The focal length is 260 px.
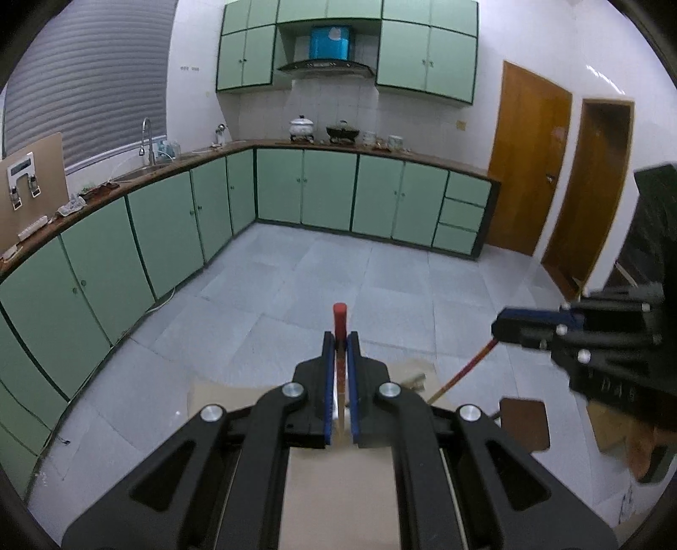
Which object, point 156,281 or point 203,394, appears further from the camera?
point 156,281

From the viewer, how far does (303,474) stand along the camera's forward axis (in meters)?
0.372

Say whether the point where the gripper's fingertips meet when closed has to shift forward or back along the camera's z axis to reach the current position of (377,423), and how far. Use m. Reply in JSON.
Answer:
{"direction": "back", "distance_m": 0.060}

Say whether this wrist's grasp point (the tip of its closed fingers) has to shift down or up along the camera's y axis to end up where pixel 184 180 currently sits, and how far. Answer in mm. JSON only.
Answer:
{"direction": "up", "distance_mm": 636}

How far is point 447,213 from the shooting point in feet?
6.535

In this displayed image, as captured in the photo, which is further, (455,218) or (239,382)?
(455,218)

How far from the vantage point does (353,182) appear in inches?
80.60

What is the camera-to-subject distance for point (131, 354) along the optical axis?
102.9 cm

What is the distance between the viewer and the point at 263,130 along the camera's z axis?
94.70 inches

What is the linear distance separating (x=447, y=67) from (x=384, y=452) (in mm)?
2320

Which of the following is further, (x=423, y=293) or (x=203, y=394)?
(x=423, y=293)

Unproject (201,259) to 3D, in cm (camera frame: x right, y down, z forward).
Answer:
(-99.5, -13.1, 168.3)

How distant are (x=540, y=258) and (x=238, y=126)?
3.766 metres

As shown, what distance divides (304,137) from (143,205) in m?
1.558

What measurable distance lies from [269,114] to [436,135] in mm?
1717

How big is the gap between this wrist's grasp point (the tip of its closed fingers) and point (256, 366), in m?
1.147

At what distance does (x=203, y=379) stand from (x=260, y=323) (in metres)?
0.457

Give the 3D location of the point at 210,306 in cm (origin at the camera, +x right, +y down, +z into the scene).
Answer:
(-78.1, 17.3, 143.4)

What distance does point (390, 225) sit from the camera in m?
2.183

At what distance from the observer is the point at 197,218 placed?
155.3 centimetres

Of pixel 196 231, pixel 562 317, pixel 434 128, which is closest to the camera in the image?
pixel 562 317

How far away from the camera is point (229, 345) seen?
1.219 metres

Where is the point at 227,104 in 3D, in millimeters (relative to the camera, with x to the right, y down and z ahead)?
(-1175, -1807, 2089)

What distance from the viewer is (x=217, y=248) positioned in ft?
6.074

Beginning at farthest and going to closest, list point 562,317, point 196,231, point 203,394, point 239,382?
1. point 196,231
2. point 239,382
3. point 203,394
4. point 562,317

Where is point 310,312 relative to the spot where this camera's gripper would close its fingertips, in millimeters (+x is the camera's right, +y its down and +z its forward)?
(-166, 167, 1355)

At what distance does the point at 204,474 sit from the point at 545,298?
8.387ft
